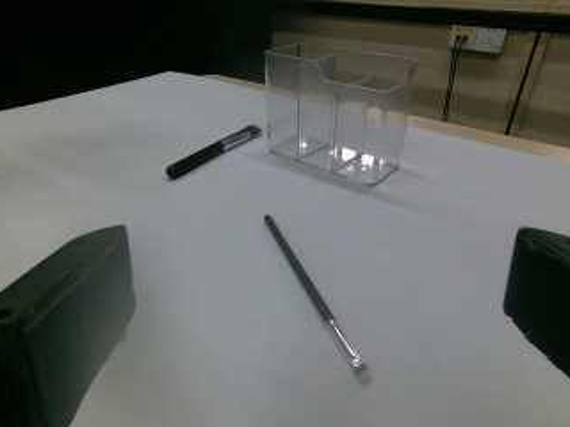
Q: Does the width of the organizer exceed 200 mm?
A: no
